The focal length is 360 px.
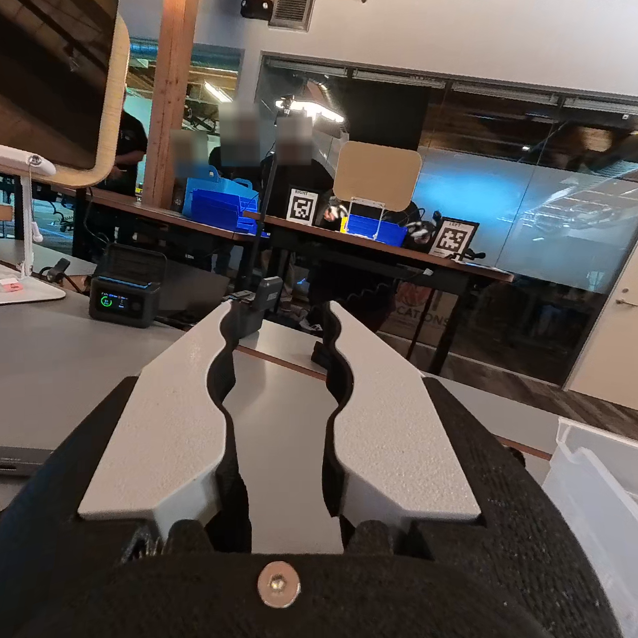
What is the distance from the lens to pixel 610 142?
3.343m

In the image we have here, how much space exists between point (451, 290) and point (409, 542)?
1.674 meters

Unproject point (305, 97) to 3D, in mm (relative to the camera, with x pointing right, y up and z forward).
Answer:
(-66, 936, 1575)

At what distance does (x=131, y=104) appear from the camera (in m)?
3.841

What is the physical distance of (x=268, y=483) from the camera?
23.5 cm

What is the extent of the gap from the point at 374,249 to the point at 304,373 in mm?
1356

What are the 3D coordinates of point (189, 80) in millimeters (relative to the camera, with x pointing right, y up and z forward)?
(-1504, 2721, 4105)

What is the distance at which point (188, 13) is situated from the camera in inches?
100.01

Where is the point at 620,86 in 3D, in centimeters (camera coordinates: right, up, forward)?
(234.8, 182.3, 319.7)

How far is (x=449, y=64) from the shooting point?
3.397 meters

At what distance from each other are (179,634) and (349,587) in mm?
23

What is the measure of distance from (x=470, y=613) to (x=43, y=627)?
2.19 inches

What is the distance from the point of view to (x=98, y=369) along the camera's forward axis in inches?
12.15

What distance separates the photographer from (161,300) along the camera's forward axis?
0.564 m

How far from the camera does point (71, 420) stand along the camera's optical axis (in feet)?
0.769

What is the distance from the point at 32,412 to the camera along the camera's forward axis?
0.230 metres
